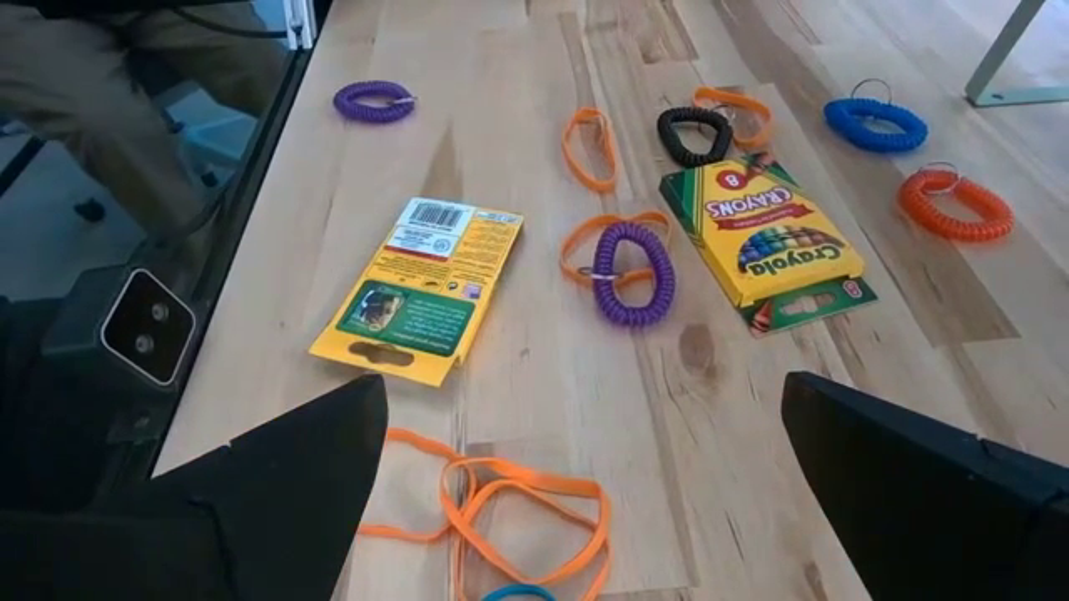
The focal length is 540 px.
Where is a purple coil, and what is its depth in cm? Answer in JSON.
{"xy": [628, 316], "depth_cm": 26.5}
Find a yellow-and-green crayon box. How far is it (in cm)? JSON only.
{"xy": [774, 247], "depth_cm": 28.2}
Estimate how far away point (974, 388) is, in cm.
23.9
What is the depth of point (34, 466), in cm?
24.1
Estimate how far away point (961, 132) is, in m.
0.349
